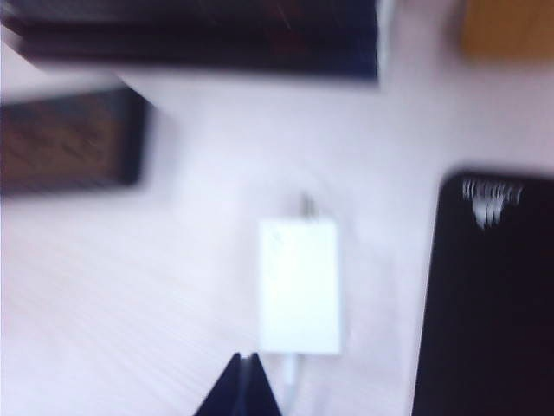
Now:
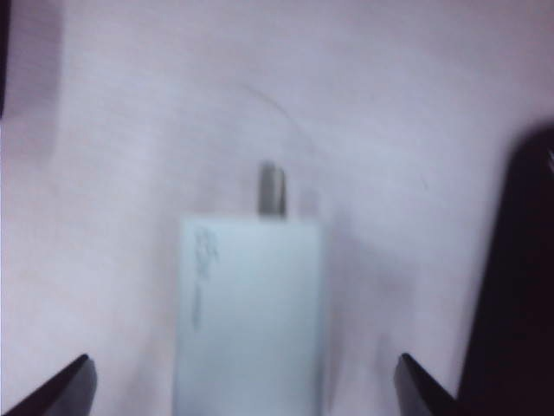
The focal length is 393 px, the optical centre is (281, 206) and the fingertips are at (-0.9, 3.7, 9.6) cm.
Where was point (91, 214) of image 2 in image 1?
[200, 234]
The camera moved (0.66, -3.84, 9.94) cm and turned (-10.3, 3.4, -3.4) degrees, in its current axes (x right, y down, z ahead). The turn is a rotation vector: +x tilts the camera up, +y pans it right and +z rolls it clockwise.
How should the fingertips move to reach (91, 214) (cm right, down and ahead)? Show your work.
Same point in image 1: (200, 234)
Lens distortion: small
Corrected for the turn = (200, 234) rotated by (10.3, -3.4, 3.4) degrees = (175, 157)
Disparity in x = 175 − 91 = 84 px
Pixels from centre = 175 − 281 = -106 px
Depth = (focal length × move right − pixels from centre × move ahead) ÷ disparity = (393 × 0.66 − (-106) × 9.94) ÷ 84 = (259.38 − (-1053.64)) ÷ 84 = 1313.02 ÷ 84 = 15.6 cm
Right of the camera = (x − centre x) × depth ÷ focal length = (91 − 281) × 15.6 ÷ 393 = -7.5 cm
Down from the camera = (y − centre y) × depth ÷ focal length = (214 − 206) × 15.6 ÷ 393 = 0.3 cm
From the fingertips = (right, down, depth) − fingertips = (-7.5, 0.3, 15.6) − (-0.9, 3.7, 9.6) = (-6.6, -3.4, 6.0) cm
Between the fingers? no
